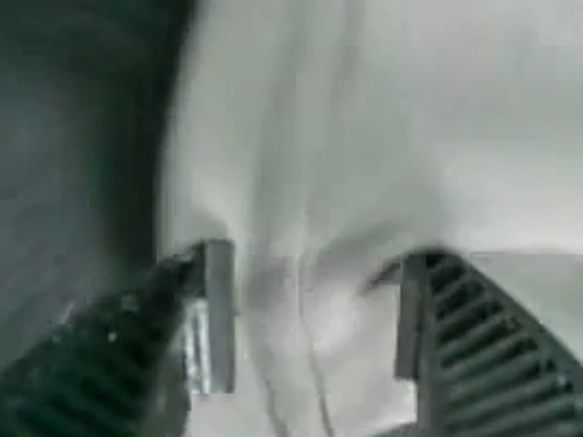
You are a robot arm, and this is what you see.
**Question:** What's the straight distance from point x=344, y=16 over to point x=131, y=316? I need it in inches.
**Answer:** 2 inches

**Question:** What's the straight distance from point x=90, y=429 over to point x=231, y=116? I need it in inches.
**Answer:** 2 inches

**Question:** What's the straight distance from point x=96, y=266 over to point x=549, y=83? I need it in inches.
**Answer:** 3 inches

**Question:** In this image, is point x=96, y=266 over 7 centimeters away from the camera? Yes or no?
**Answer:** yes

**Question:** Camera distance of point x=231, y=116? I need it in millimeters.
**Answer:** 139 millimeters

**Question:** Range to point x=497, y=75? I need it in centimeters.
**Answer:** 14 centimeters

